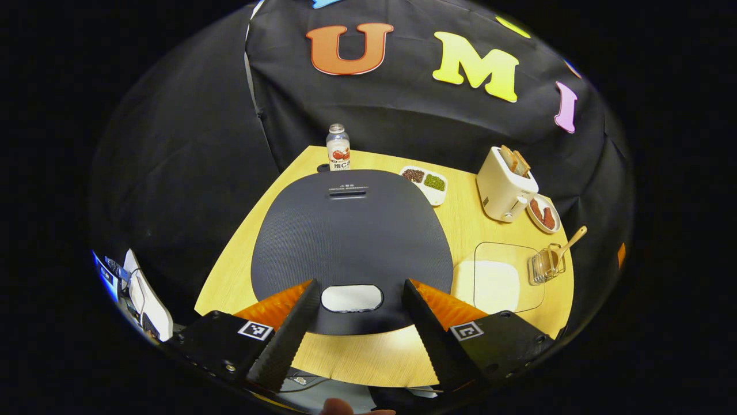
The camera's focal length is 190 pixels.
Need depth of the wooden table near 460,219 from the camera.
Approximately 41.7 centimeters.
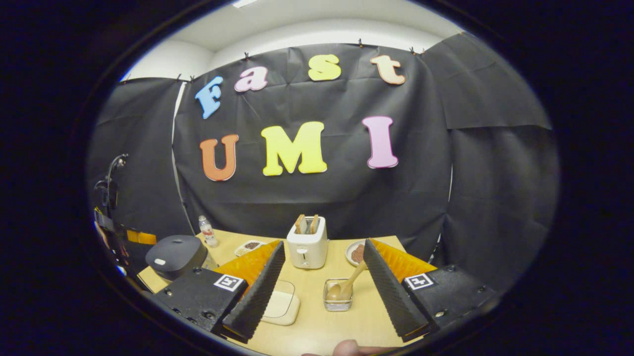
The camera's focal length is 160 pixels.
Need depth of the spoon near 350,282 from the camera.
Approximately 32.1 centimeters.
